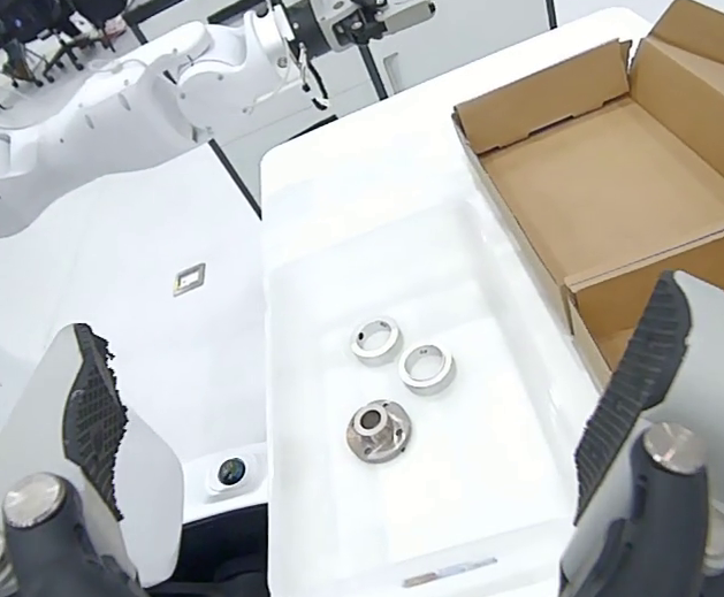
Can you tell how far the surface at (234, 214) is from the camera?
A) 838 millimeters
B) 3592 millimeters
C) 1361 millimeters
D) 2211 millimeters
D
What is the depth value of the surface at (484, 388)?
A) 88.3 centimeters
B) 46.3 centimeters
B
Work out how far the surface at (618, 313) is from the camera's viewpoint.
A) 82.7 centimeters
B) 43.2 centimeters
B
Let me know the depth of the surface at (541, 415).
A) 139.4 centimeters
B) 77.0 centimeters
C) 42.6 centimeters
C
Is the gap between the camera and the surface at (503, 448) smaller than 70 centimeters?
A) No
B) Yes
B
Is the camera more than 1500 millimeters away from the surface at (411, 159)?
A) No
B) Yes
A
